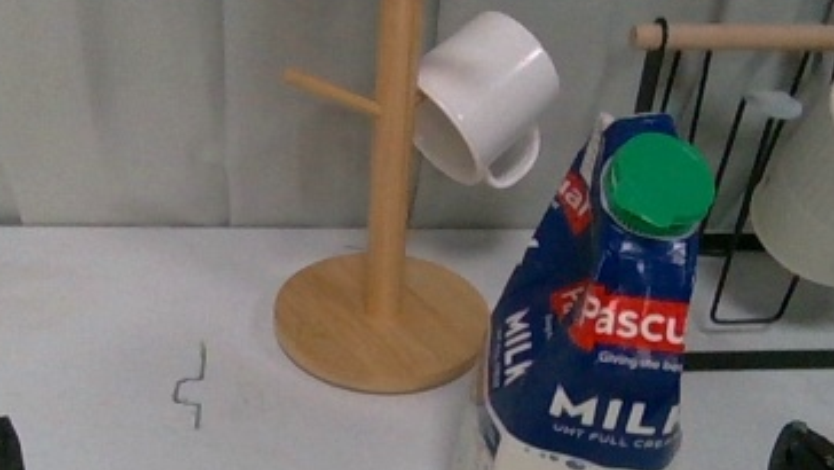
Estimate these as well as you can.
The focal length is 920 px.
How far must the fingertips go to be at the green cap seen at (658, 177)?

Roughly 8 inches.

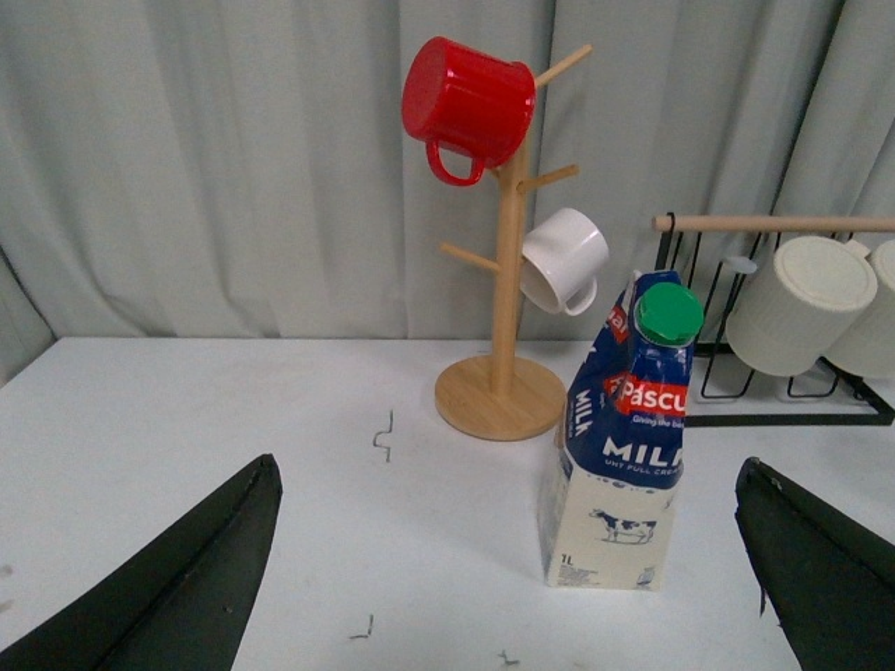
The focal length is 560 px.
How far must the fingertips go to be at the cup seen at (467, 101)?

Roughly 12 inches.

